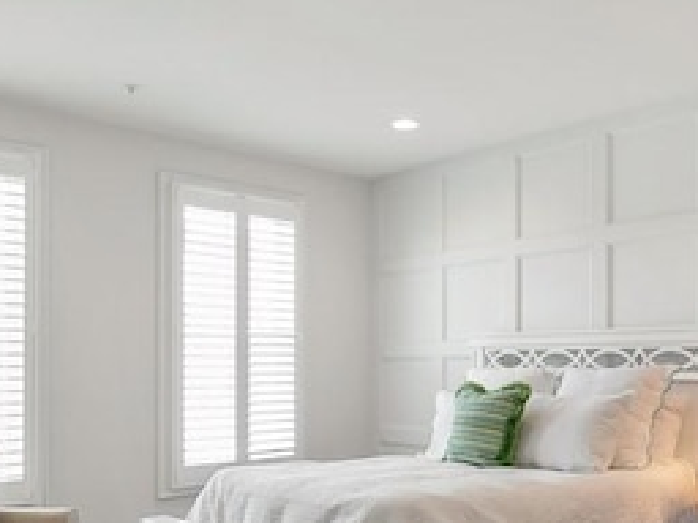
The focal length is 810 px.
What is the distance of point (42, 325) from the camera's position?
14.5 ft

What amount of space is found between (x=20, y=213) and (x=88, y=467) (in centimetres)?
140

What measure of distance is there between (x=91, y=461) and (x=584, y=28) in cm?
335

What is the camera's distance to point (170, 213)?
16.2ft

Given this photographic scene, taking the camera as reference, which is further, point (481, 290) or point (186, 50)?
point (481, 290)

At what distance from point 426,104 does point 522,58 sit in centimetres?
74

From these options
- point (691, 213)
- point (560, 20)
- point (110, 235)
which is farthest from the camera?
point (110, 235)

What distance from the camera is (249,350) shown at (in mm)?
5181

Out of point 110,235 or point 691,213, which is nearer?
point 691,213

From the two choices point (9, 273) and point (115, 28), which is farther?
point (9, 273)

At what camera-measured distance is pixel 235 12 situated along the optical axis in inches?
131

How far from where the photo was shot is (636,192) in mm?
4224

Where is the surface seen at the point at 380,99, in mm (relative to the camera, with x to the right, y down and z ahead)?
(176, -806, 4265)

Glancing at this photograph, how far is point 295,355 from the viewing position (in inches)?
212

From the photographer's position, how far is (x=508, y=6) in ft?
10.5

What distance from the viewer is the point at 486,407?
12.1 ft

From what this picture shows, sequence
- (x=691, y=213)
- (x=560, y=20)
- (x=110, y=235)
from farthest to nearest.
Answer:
1. (x=110, y=235)
2. (x=691, y=213)
3. (x=560, y=20)

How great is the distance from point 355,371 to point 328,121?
1905 millimetres

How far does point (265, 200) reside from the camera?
5.37 m

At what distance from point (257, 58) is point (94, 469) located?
2.40 meters

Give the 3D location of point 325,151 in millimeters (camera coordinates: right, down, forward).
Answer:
(-125, -667, 5235)

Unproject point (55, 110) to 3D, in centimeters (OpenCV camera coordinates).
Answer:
(-153, -77, 459)

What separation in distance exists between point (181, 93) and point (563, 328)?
238cm
